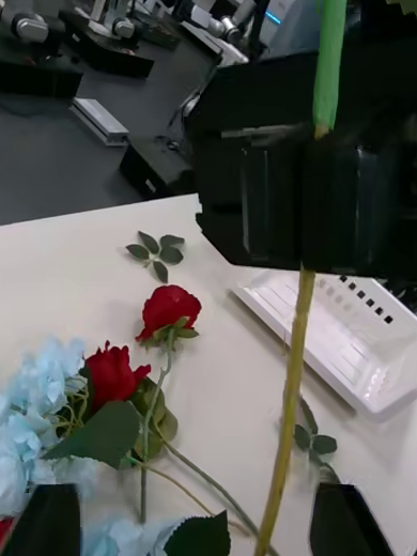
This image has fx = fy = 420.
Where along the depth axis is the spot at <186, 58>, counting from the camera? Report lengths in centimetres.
about 539 centimetres
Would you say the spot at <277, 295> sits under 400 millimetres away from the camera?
no
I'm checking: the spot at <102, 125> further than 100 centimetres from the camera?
yes
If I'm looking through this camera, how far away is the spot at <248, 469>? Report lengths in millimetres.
about 522 millimetres
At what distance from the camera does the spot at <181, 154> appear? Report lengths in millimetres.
about 2661 millimetres
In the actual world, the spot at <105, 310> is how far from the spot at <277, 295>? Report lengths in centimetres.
about 39 centimetres
